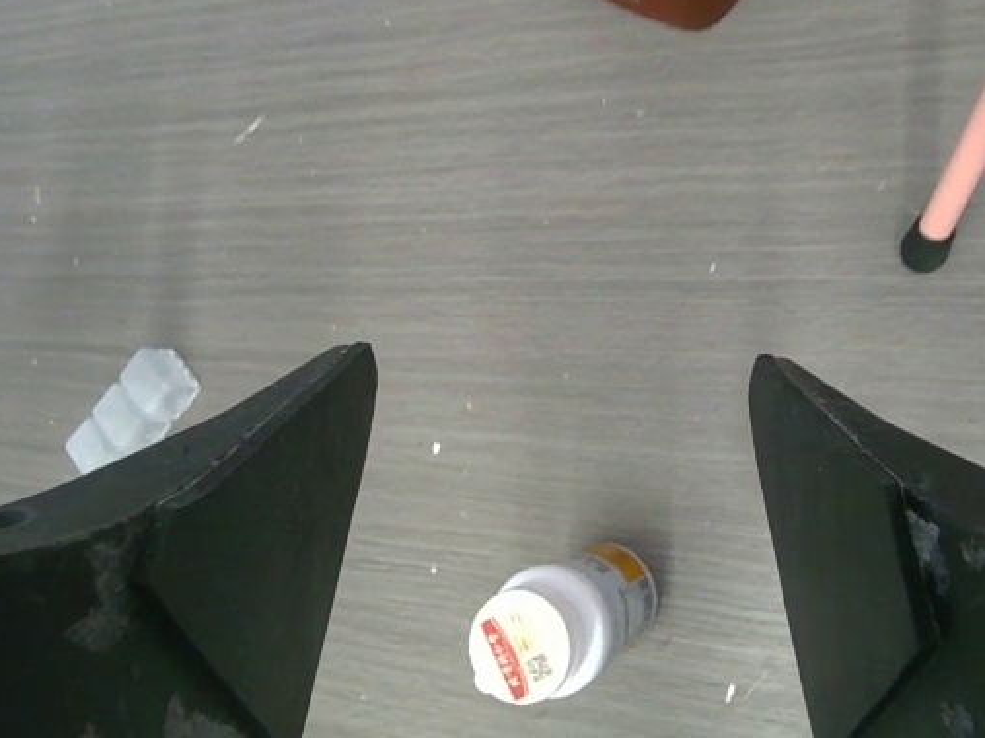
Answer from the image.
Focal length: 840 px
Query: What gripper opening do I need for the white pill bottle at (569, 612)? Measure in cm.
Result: 5.0 centimeters
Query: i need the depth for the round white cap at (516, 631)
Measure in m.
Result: 0.307 meters
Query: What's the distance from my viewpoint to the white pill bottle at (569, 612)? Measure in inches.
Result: 12.2 inches
